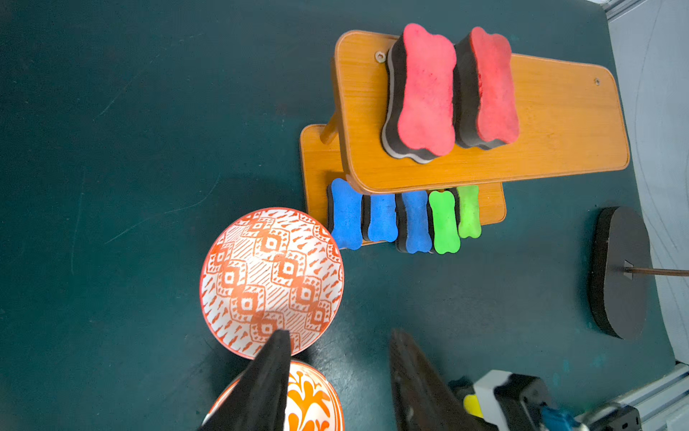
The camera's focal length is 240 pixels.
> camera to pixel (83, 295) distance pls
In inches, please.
Its depth is about 8.0 inches.
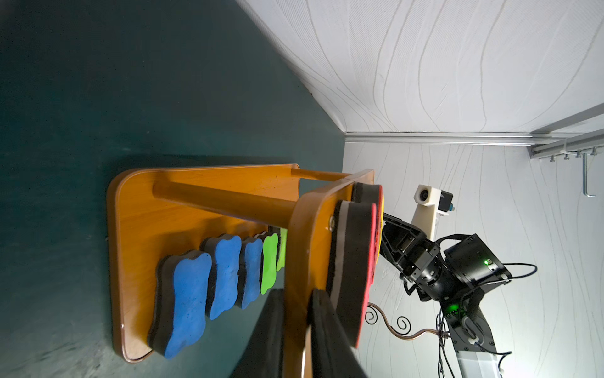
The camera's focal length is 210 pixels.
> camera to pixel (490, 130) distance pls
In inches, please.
Its depth is about 25.3 inches.
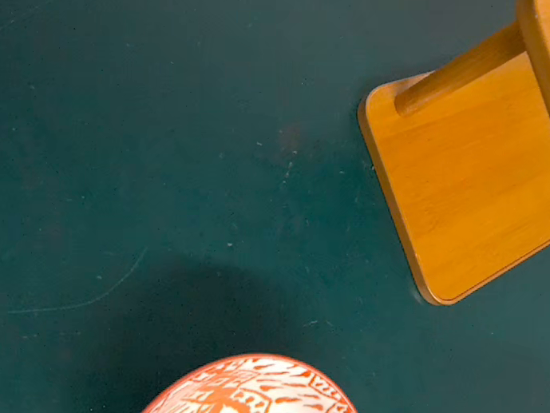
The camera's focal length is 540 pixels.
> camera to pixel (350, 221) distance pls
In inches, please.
Its depth is about 12.3 inches.
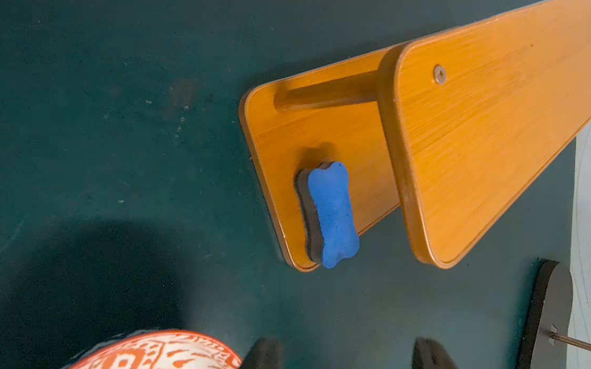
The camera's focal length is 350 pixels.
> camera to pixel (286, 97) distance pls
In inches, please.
Its depth is about 9.4 inches.
